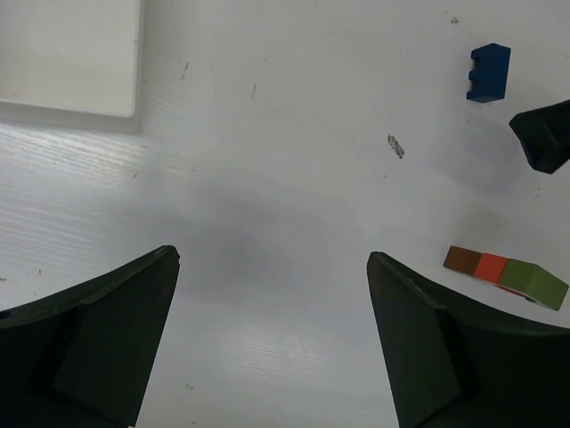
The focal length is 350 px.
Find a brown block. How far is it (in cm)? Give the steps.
Location: (461, 260)
Opposite edges: (459, 271), (465, 249)
Size in pixels = √((465 − 459)² + (271 − 249)²) = 23 px
True size ≈ 2.8 cm
Depth = focal length × true size ÷ size in pixels = 350 × 2.8 ÷ 23 = 42.6 cm
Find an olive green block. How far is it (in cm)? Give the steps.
Location: (525, 278)
Opposite edges: (528, 297), (541, 267)
Size in pixels = √((541 − 528)² + (297 − 267)²) = 33 px
True size ≈ 3.1 cm
Depth = focal length × true size ÷ size in pixels = 350 × 3.1 ÷ 33 = 32.9 cm
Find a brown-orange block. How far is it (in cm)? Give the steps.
Location: (492, 265)
Opposite edges: (486, 280), (495, 255)
Size in pixels = √((495 − 486)² + (280 − 255)²) = 27 px
True size ≈ 2.9 cm
Depth = focal length × true size ÷ size in pixels = 350 × 2.9 ÷ 27 = 37.6 cm
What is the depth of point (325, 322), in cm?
39.4
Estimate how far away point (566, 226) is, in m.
0.533
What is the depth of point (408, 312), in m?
0.100
